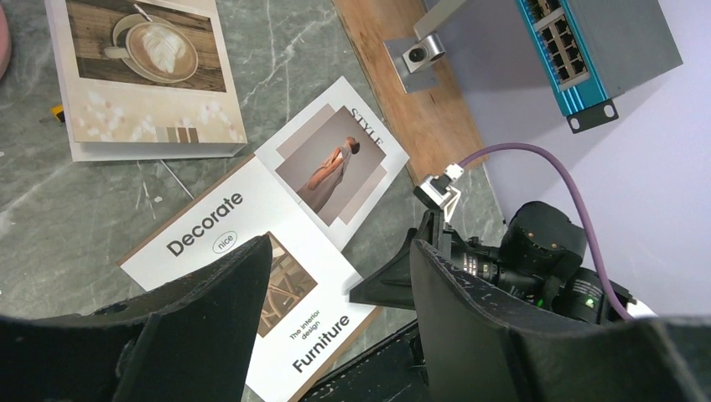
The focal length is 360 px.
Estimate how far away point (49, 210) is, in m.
0.325
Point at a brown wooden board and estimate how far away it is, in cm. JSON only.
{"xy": [430, 121], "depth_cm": 65.0}
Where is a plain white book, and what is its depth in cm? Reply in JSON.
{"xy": [247, 208], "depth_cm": 35.1}
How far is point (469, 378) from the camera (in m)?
0.075
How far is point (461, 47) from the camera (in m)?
0.765
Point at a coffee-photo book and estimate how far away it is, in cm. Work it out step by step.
Position in the image: (152, 104)
Edges: (60, 80), (232, 76)
Span in the image = sqrt((232 - 60)**2 + (80 - 76)**2) = 172 px
True span ~ 15.7 cm
Distance = focal length * true span / span in the image = 360 * 15.7 / 172 = 32.9 cm
